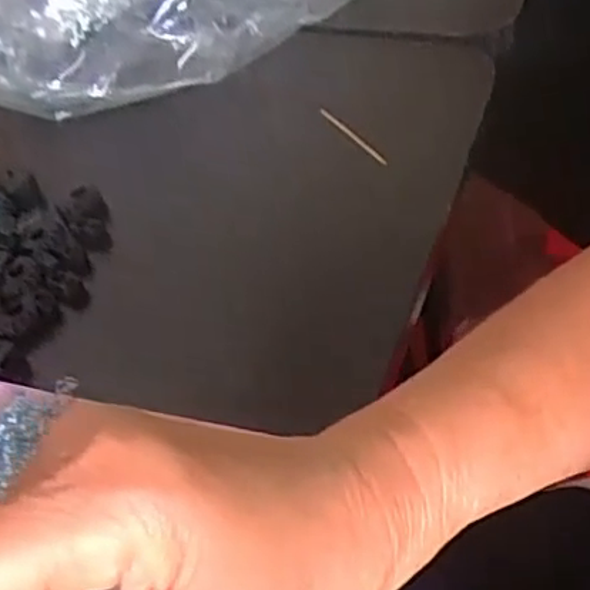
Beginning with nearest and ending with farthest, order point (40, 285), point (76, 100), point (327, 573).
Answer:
1. point (327, 573)
2. point (40, 285)
3. point (76, 100)

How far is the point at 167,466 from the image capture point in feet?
0.574

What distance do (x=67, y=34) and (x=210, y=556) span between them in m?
0.356

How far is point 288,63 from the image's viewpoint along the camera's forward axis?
19.02 inches

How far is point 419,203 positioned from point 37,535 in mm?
369

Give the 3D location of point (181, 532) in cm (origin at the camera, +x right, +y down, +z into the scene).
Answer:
(-2.4, 5.0, 17.3)

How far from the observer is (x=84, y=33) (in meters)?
0.461

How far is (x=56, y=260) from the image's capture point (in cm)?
39.0

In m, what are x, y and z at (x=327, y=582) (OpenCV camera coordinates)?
(0.007, 0.069, 0.191)

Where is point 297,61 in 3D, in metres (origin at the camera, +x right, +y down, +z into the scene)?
(0.004, -0.126, 0.482)

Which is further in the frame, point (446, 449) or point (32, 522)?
point (446, 449)

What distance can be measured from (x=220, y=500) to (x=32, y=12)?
1.172 ft

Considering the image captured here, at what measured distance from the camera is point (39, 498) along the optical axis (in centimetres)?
17.2

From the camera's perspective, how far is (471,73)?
0.451 metres

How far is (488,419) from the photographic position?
238 mm

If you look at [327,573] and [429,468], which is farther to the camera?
[429,468]

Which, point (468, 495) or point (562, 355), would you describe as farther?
point (562, 355)

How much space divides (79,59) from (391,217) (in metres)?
0.189

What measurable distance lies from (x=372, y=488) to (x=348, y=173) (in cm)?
31.9

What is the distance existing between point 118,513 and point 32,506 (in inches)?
0.68

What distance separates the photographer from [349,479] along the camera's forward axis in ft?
0.679

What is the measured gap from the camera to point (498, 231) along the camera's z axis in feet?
3.788

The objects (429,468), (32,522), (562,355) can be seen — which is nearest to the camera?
(32,522)
